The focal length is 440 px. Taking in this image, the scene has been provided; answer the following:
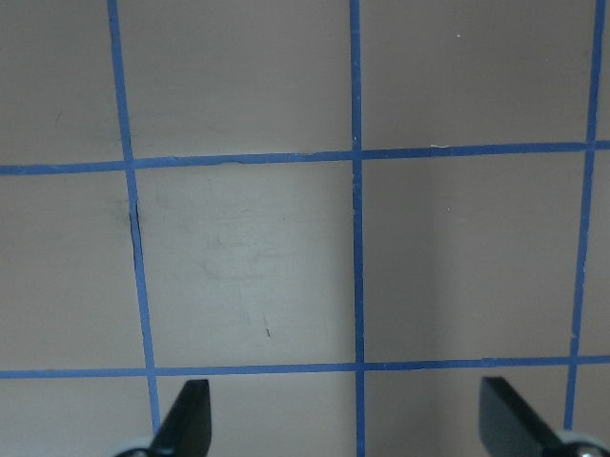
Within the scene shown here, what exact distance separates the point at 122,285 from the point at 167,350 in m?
0.09

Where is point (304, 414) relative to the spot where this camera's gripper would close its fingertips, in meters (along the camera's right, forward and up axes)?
(-0.017, 0.353, -0.159)

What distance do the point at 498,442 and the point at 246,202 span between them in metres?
0.37

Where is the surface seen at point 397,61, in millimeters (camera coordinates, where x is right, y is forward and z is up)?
(89, 443, 168)

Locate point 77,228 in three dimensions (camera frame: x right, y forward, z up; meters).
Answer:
(-0.252, 0.479, 0.000)

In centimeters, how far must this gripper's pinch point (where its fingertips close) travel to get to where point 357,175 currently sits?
32.6

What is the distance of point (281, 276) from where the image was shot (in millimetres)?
485

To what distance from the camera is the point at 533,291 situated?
48.3 centimetres

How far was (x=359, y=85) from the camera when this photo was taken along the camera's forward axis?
1.470 ft

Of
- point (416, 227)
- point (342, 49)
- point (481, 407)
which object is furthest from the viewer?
point (416, 227)

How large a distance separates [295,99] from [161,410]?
0.39 meters

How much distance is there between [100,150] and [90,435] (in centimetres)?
33.7

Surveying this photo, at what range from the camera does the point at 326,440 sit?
1.701 feet

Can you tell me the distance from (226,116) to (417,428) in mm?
414

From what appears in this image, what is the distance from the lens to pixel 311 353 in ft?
1.64

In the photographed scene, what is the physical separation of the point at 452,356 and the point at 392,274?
0.390 feet

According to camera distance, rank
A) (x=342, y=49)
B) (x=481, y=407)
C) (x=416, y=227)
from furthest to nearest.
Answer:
(x=416, y=227), (x=342, y=49), (x=481, y=407)

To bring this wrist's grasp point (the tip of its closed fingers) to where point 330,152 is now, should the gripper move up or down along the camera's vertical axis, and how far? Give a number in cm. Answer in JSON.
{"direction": "up", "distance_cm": 13.7}

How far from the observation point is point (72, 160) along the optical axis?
1.529 ft

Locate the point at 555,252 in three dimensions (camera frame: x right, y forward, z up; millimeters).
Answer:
(265, 475, -27)

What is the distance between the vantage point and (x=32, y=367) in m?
0.51

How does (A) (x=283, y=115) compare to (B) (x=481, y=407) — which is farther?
(A) (x=283, y=115)

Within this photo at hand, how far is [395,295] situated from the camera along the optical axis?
0.49 meters

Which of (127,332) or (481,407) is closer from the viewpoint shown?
(481,407)

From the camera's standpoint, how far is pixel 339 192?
46.8 centimetres

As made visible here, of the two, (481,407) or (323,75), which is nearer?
(481,407)

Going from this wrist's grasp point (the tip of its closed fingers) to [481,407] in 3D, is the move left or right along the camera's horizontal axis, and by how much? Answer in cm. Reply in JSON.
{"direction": "right", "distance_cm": 4.5}
